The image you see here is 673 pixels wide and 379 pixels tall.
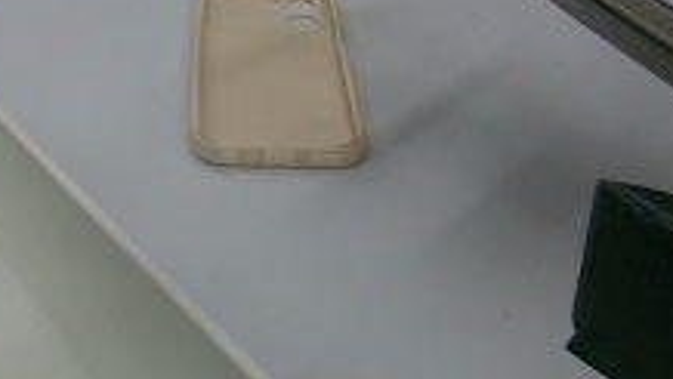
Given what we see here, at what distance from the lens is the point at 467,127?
34.8 cm

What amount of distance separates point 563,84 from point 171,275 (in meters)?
0.243

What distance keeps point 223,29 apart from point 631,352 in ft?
1.096

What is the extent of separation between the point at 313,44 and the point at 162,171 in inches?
5.28

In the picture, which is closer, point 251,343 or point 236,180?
point 251,343

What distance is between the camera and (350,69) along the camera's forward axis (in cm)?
37.4

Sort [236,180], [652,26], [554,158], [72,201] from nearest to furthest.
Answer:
1. [72,201]
2. [652,26]
3. [236,180]
4. [554,158]

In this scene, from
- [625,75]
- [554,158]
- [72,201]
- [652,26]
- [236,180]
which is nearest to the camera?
[72,201]

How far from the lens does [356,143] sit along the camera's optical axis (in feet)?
1.027

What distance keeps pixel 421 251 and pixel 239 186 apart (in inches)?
3.22

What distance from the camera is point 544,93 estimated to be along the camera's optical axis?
377mm

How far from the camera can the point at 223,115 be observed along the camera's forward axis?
32.8 centimetres

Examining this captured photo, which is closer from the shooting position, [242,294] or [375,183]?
[242,294]

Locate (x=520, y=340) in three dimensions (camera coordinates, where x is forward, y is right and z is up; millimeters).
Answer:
(257, 64, -54)

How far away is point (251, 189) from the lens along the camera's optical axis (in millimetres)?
295

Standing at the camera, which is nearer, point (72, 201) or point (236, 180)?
point (72, 201)

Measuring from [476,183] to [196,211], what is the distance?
5.01 inches

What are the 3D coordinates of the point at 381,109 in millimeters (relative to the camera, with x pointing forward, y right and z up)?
(349, 21, 41)

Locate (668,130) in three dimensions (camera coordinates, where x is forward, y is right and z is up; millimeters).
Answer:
(365, 161, 30)

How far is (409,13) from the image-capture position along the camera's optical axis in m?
0.424

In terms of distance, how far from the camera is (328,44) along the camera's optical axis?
0.388 m

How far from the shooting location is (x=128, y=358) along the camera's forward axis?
17.5cm

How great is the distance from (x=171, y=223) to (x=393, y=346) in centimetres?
10.1
